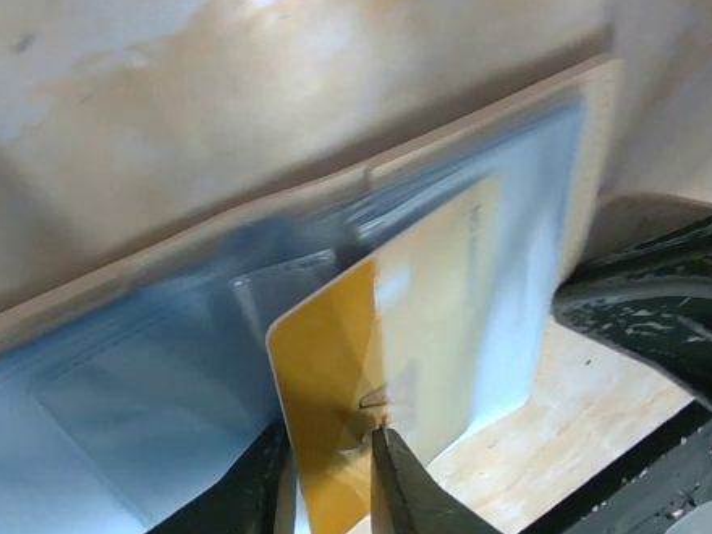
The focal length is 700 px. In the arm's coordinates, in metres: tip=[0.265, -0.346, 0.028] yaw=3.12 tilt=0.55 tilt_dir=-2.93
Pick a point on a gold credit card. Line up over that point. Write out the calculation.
Gold credit card: at (332, 392)
Going straight down, the gripper lands at: (328, 446)
Error right in the image ≈ 0.001 m
Error up in the image ≈ 0.016 m
Image right, in the arm's axes = (cos(yaw), sin(yaw)) = (cos(3.12), sin(3.12)) = (-1.000, 0.022)
Image up, in the arm's axes = (-sin(yaw), cos(yaw)) = (-0.022, -1.000)
Move = error right · image right + error up · image up = 0.001 · (-1.000, 0.022) + 0.016 · (-0.022, -1.000) = (-0.001, -0.016) m
New position = tip + move = (0.265, -0.346) + (-0.001, -0.016) = (0.264, -0.362) m
Length of the move = √((-0.001)² + (-0.016)²) = 0.016 m
Lined up before moving (within 0.02 m)? 0.016 < 0.02, so yes
